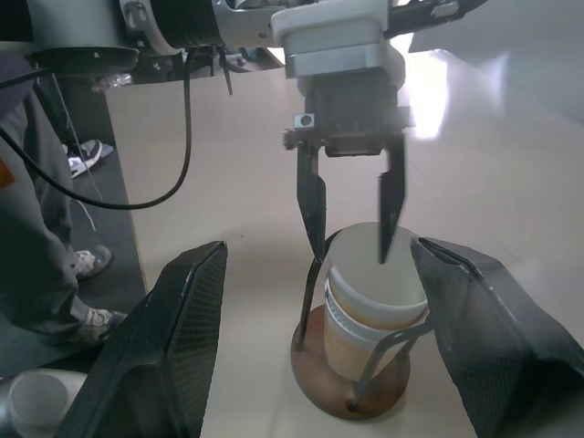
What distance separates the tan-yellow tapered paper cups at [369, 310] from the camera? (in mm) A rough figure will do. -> 206
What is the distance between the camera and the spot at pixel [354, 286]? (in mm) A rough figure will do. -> 213
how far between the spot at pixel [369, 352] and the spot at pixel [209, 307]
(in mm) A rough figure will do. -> 178
